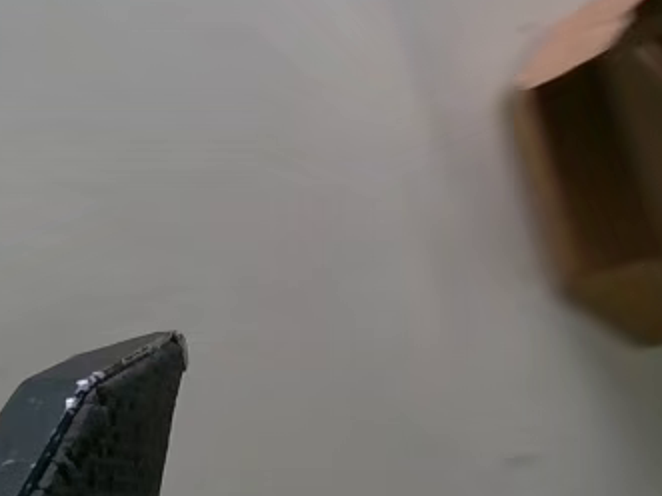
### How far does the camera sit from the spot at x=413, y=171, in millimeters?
174 mm

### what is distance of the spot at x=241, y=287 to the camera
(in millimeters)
140 mm

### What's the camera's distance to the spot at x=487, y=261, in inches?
7.0 in

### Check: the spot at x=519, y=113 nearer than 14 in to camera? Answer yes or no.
Yes

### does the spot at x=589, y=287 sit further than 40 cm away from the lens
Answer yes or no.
No

